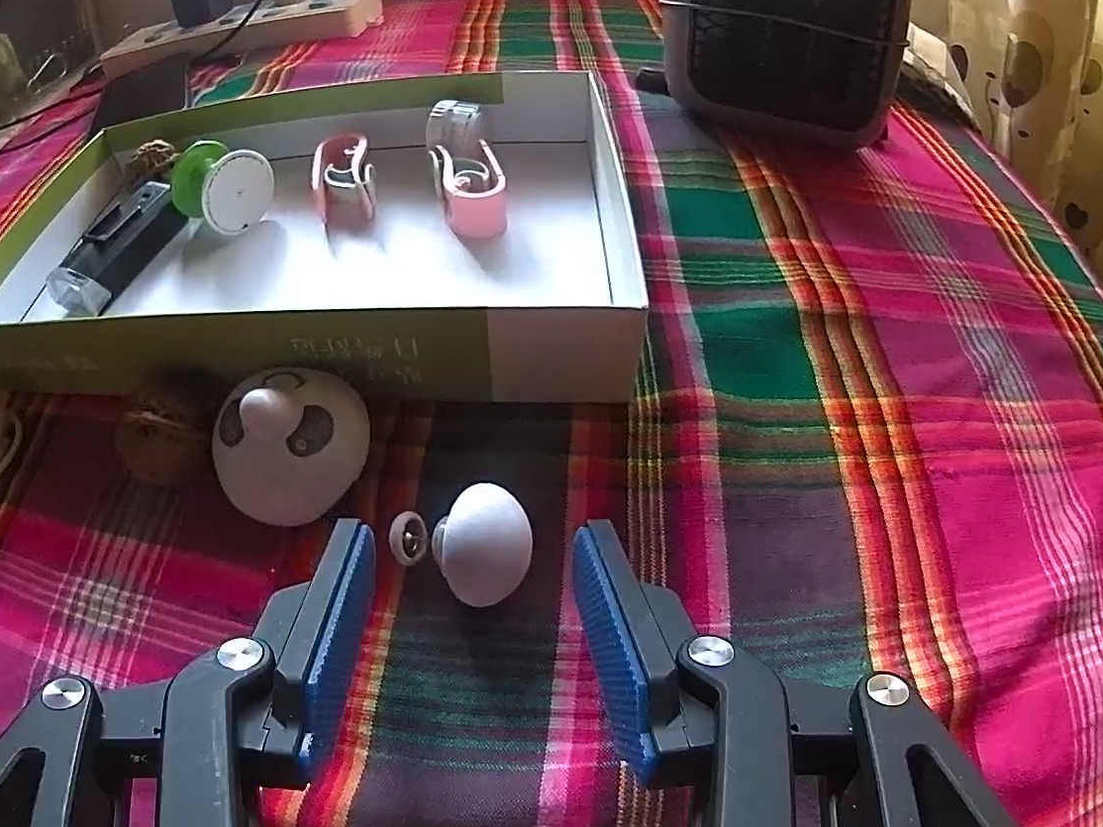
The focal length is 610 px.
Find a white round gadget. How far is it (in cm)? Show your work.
Location: (480, 543)
Edges: (457, 498), (511, 591)
Size in pixels = sqrt((511 - 457)^2 + (591 - 498)^2) = 108 px
Real size: about 2.2 cm
Distance from the camera = focal length * real size / size in pixels = 610 * 2.2 / 108 = 12.4 cm
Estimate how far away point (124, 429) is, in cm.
14.4
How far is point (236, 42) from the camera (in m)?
0.40
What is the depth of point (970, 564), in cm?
11.6
